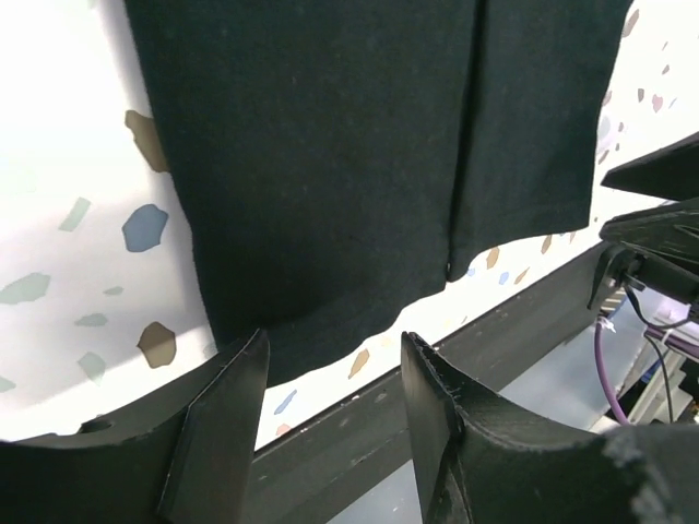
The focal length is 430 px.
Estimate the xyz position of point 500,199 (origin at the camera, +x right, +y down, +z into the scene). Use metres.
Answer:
(0.079, -0.036, 0.232)

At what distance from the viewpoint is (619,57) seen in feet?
0.837

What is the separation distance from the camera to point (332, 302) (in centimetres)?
17.3

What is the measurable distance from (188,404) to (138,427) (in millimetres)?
15

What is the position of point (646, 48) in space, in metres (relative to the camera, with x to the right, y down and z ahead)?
(0.186, -0.140, 0.271)

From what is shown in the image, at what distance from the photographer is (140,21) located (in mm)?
98

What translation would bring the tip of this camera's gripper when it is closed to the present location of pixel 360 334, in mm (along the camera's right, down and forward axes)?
(10, 7, 47)

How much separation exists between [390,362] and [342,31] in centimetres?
18.2

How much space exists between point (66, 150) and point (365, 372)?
7.16 inches

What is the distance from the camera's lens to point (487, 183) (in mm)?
215

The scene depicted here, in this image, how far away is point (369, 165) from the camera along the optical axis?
6.46 inches

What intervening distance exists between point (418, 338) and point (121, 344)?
98 mm

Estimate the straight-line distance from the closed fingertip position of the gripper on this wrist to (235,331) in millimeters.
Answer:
38

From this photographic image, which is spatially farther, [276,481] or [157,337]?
[276,481]

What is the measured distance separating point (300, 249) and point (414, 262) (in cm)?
6.9

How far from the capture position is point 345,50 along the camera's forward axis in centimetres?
13.6

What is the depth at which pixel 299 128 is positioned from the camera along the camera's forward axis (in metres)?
0.138

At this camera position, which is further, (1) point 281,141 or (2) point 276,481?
(2) point 276,481

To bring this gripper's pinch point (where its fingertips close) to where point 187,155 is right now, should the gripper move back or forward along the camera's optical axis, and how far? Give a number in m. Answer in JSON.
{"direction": "back", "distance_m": 0.028}

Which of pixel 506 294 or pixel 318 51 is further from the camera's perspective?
pixel 506 294

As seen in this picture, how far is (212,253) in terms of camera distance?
13.9 centimetres

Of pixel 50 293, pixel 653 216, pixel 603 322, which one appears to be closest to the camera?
pixel 50 293

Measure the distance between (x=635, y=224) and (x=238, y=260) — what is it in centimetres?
21.7

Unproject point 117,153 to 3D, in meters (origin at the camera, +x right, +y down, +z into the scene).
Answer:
(-0.064, -0.030, 0.113)

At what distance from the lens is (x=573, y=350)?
1.602ft

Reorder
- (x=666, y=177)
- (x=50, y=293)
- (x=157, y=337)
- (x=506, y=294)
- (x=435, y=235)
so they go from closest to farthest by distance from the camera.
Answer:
(x=50, y=293), (x=157, y=337), (x=435, y=235), (x=666, y=177), (x=506, y=294)

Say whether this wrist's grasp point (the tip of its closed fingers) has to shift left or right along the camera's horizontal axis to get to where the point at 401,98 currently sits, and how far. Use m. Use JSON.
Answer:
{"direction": "right", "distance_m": 0.025}
